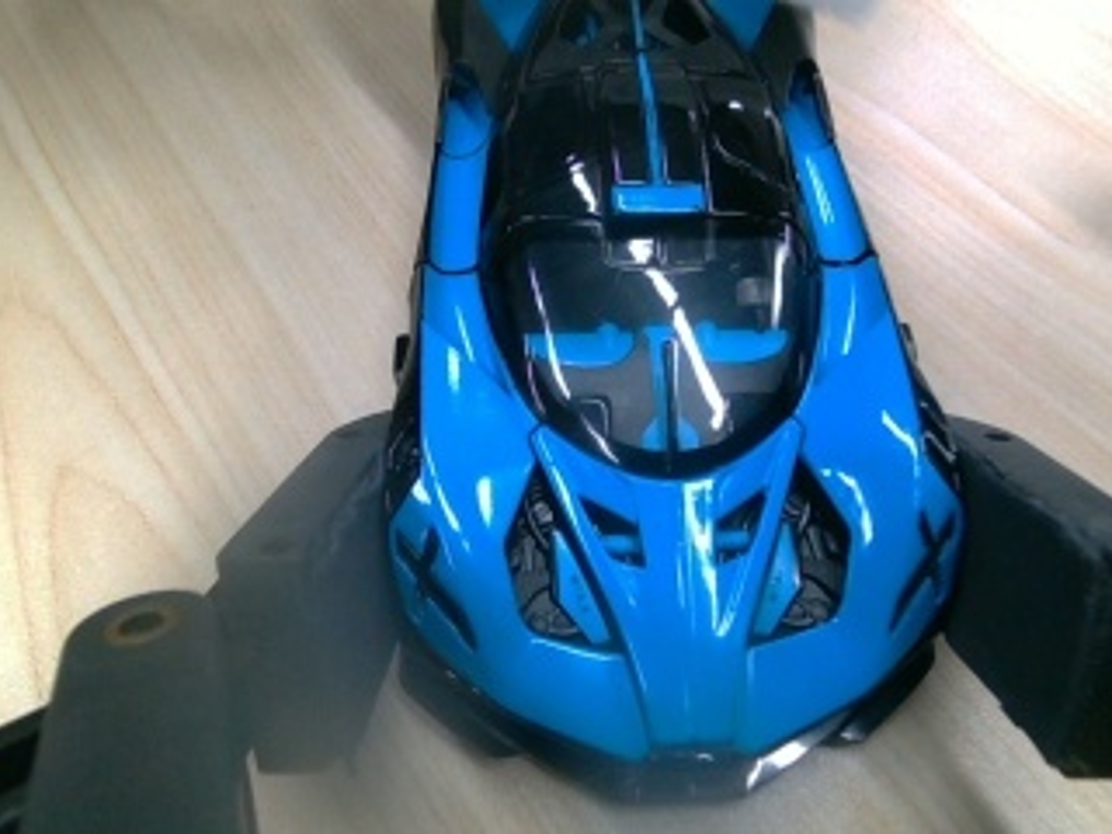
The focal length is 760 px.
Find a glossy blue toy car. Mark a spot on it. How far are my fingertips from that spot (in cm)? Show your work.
Where the fingertips would meet: pixel (656, 460), depth ≈ 11.2 cm
Glossy blue toy car: pixel (675, 502), depth ≈ 7.3 cm
Ahead = object depth - fingertip depth = 7.3 - 11.2 = -3.9 cm
Right of the fingertips ≈ -0.1 cm
Down from the fingertips ≈ 0.2 cm
Total distance = √(ahead² + right² + down²) = √((-3.9)² + (-0.1)² + 0.2²) = 3.9 cm
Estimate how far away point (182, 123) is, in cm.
15.4
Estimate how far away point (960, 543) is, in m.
0.077
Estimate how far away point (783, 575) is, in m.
0.072
